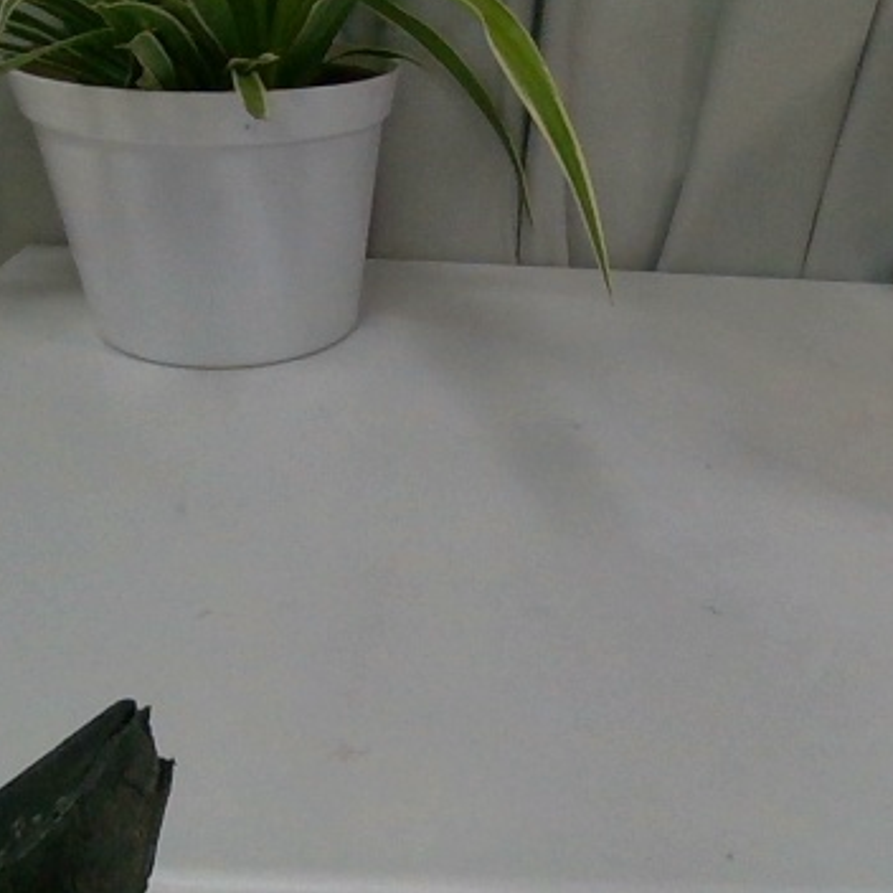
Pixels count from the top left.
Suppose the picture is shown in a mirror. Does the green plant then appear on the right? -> Yes
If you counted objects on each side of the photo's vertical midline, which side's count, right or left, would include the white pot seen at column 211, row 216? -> Left
